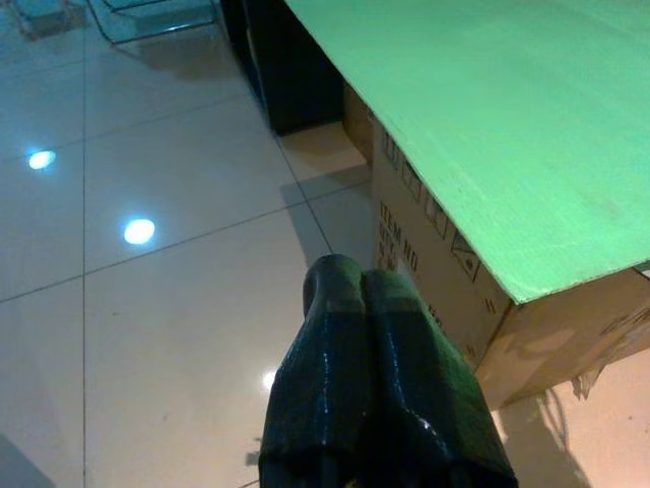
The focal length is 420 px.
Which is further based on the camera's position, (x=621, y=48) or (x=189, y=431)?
(x=189, y=431)

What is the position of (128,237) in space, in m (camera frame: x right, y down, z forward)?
(-0.482, -0.019, 0.990)

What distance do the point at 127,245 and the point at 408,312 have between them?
3.371ft

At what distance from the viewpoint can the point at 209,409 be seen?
0.744 meters

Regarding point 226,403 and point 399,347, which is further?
point 226,403

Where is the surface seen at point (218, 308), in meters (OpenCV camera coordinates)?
(-0.228, 0.131, 0.858)

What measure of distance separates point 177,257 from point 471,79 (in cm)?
78.4

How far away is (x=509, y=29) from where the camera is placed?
1.252 feet

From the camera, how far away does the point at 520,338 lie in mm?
452

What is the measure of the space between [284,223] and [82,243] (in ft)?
1.599

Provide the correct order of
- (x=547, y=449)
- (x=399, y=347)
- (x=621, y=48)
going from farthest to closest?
(x=547, y=449) → (x=621, y=48) → (x=399, y=347)

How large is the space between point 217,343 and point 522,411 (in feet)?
1.890

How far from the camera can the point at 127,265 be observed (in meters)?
0.937

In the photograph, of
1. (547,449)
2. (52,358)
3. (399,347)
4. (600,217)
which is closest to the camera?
(399,347)

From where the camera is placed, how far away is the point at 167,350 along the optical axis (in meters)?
0.811

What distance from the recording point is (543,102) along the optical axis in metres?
0.305

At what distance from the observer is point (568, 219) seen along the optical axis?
0.763 ft

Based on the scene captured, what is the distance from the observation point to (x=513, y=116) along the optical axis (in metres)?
0.297

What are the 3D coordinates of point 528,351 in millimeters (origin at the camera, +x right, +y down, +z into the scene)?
(244, 129, 504)

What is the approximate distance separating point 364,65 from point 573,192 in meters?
0.202

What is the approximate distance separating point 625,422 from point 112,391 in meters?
0.917

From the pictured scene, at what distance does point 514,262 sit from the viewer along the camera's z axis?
21.6 centimetres

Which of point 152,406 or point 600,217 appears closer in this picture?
point 600,217
